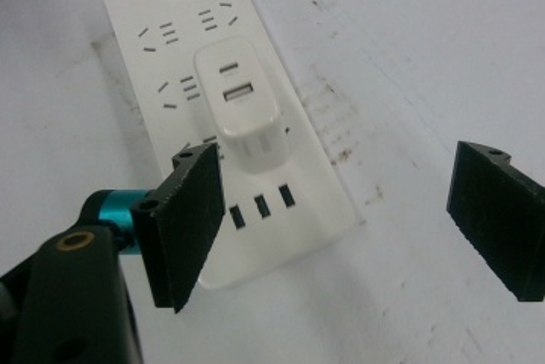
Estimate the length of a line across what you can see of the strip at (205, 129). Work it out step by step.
Actual size ~ 8.4 cm
Edges: (154, 148), (297, 98)
Size in pixels = sqrt((297 - 154)**2 + (148 - 98)**2) = 151 px
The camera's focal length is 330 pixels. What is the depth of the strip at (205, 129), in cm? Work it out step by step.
Distance from the camera = focal length * actual size / size in pixels = 330 * 8.4 / 151 = 18.4 cm
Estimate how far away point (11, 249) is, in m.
0.192
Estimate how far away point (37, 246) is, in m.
0.192
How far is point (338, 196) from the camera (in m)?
0.174
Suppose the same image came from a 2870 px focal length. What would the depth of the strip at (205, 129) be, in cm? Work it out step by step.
Distance from the camera = focal length * actual size / size in pixels = 2870 * 8.4 / 151 = 159.7 cm
